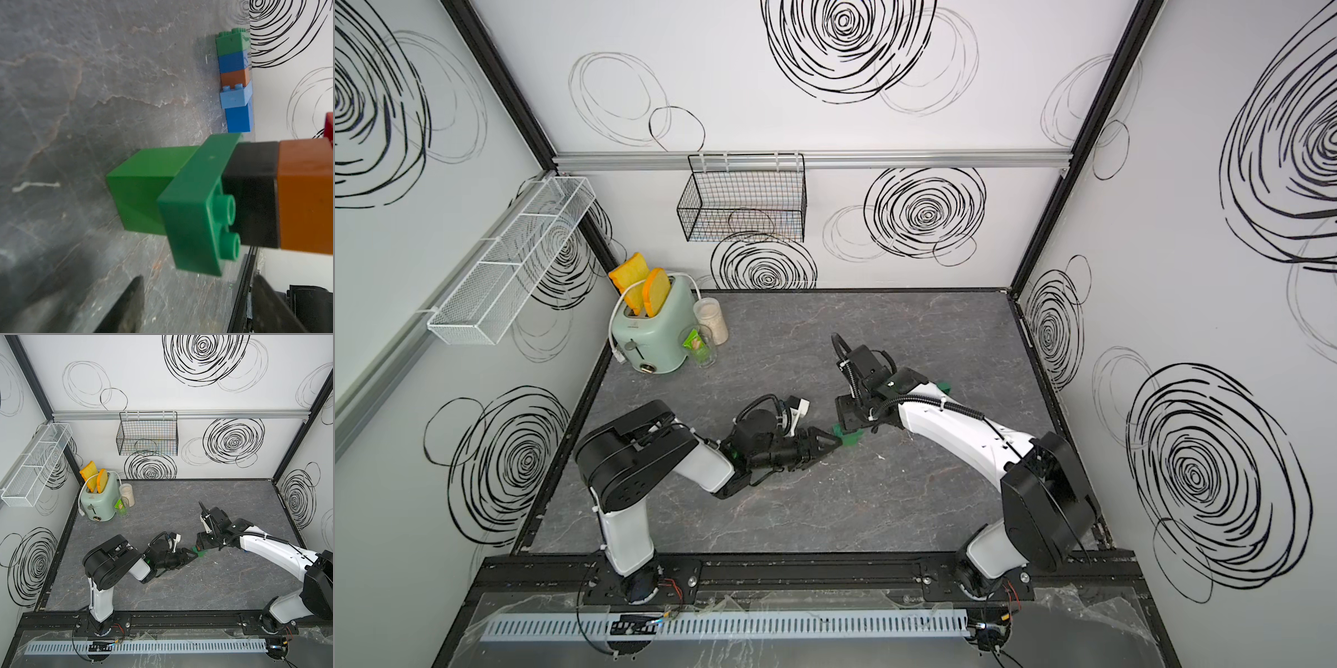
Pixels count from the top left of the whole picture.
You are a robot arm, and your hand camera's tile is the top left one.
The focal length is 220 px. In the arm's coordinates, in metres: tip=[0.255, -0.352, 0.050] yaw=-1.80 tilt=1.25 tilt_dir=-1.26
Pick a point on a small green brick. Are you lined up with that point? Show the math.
Small green brick: at (140, 193)
Going straight down, the gripper lands at: (118, 269)
Error right in the image ≈ -0.005 m (as if seen from straight overhead; perspective puts the point's pixel right of the landing spot)
Error up in the image ≈ 0.037 m
Image right, in the arm's axes = (cos(yaw), sin(yaw)) = (cos(-1.80), sin(-1.80)) = (-0.227, -0.974)
Image up, in the arm's axes = (-sin(yaw), cos(yaw)) = (0.974, -0.227)
Move = error right × image right + error up × image up = -0.005 × (-0.227, -0.974) + 0.037 × (0.974, -0.227) = (0.037, -0.004) m
New position = tip + move = (0.255, -0.352) + (0.037, -0.004) = (0.292, -0.356) m
Distance to move = √(0.037² + (-0.004)²) = 0.037 m
Lined up (within 0.02 m)? 0.037 ≥ 0.02, so no
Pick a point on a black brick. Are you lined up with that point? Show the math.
Black brick: at (251, 193)
Going straight down, the gripper lands at: (118, 269)
Error right in the image ≈ -0.010 m (as if seen from straight overhead; perspective puts the point's pixel right of the landing spot)
Error up in the image ≈ 0.039 m
Image right, in the arm's axes = (cos(yaw), sin(yaw)) = (cos(-1.80), sin(-1.80)) = (-0.227, -0.974)
Image up, in the arm's axes = (-sin(yaw), cos(yaw)) = (0.974, -0.227)
Move = error right × image right + error up × image up = -0.010 × (-0.227, -0.974) + 0.039 × (0.974, -0.227) = (0.040, 0.001) m
New position = tip + move = (0.255, -0.352) + (0.040, 0.001) = (0.295, -0.351) m
Distance to move = √(0.040² + 0.001²) = 0.040 m
Lined up (within 0.02 m)? 0.040 ≥ 0.02, so no
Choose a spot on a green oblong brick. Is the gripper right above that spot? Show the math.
Green oblong brick: at (191, 207)
Going straight down, the gripper lands at: (118, 269)
Error right in the image ≈ -0.025 m (as if seen from straight overhead; perspective puts the point's pixel right of the landing spot)
Error up in the image ≈ 0.035 m
Image right, in the arm's axes = (cos(yaw), sin(yaw)) = (cos(-1.80), sin(-1.80)) = (-0.227, -0.974)
Image up, in the arm's axes = (-sin(yaw), cos(yaw)) = (0.974, -0.227)
Move = error right × image right + error up × image up = -0.025 × (-0.227, -0.974) + 0.035 × (0.974, -0.227) = (0.040, 0.016) m
New position = tip + move = (0.255, -0.352) + (0.040, 0.016) = (0.295, -0.336) m
Distance to move = √(0.040² + 0.016²) = 0.043 m
Lined up (within 0.02 m)? 0.043 ≥ 0.02, so no
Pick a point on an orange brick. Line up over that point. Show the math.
Orange brick: at (309, 200)
Going straight down, the gripper lands at: (118, 269)
Error right in the image ≈ -0.010 m (as if seen from straight overhead; perspective puts the point's pixel right of the landing spot)
Error up in the image ≈ 0.037 m
Image right, in the arm's axes = (cos(yaw), sin(yaw)) = (cos(-1.80), sin(-1.80)) = (-0.227, -0.974)
Image up, in the arm's axes = (-sin(yaw), cos(yaw)) = (0.974, -0.227)
Move = error right × image right + error up × image up = -0.010 × (-0.227, -0.974) + 0.037 × (0.974, -0.227) = (0.038, 0.001) m
New position = tip + move = (0.255, -0.352) + (0.038, 0.001) = (0.293, -0.351) m
Distance to move = √(0.038² + 0.001²) = 0.038 m
Lined up before moving (within 0.02 m)? 0.038 ≥ 0.02, so no
